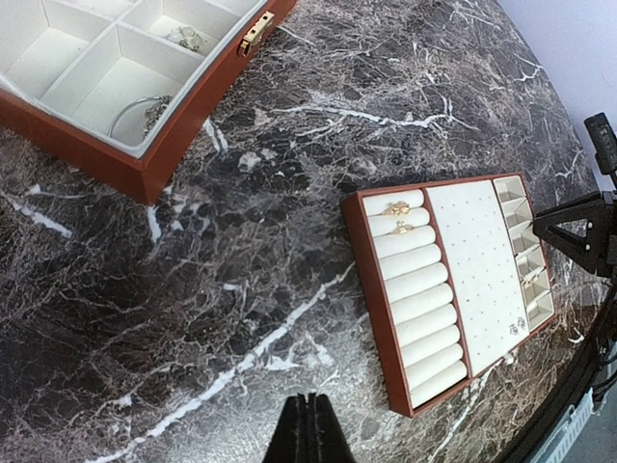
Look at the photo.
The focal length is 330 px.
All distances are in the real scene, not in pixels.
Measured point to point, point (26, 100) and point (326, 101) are 8.2 inches apart.
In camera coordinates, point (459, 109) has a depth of 12.1 inches.
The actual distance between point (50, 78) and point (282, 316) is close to 9.2 inches.
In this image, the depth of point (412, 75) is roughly 11.5 inches.
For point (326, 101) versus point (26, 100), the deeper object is point (326, 101).
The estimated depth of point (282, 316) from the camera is 7.8 inches.
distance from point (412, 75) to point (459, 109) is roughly 2.5 inches
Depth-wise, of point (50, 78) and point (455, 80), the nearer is point (50, 78).
